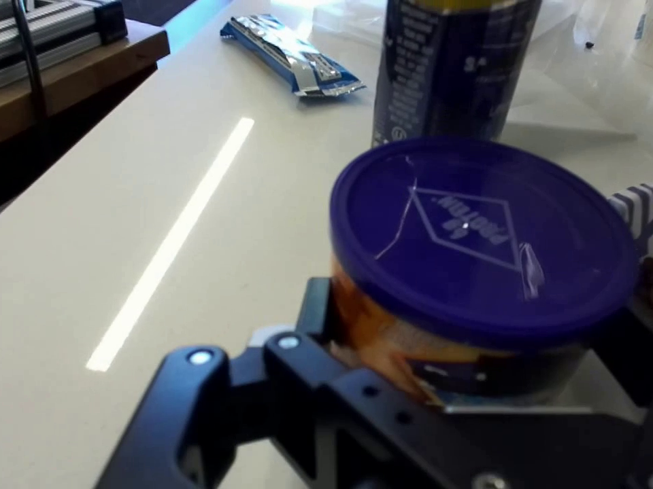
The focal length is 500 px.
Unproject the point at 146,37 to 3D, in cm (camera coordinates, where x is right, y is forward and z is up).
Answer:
(-20.7, 59.8, 24.0)

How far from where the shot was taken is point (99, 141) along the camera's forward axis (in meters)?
0.288

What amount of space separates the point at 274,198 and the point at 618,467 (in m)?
0.202

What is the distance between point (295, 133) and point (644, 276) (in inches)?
8.00

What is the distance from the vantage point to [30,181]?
0.505 m

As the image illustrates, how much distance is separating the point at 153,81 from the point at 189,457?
31.3 centimetres

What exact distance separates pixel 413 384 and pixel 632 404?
107mm

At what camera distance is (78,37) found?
536mm

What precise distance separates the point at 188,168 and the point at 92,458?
157mm

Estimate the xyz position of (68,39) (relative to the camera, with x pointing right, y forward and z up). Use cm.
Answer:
(-25.9, 52.6, 20.7)

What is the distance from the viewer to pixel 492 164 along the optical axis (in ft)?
0.504

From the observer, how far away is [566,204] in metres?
0.139

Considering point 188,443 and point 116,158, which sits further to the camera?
point 116,158

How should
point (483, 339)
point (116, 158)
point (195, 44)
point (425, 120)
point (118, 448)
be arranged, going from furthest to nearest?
1. point (195, 44)
2. point (116, 158)
3. point (425, 120)
4. point (483, 339)
5. point (118, 448)

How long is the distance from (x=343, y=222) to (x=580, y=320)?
6.1cm

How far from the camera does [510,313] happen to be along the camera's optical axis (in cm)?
11.0

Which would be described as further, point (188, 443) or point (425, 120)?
point (425, 120)

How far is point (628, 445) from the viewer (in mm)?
81

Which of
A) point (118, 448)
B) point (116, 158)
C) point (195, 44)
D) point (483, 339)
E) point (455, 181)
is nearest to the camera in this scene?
point (118, 448)

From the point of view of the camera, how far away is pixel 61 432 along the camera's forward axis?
16.3 cm

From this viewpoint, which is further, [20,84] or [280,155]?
[20,84]

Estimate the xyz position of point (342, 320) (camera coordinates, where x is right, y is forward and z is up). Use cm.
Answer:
(0.4, 13.5, -2.1)

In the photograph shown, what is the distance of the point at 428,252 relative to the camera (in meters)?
0.125
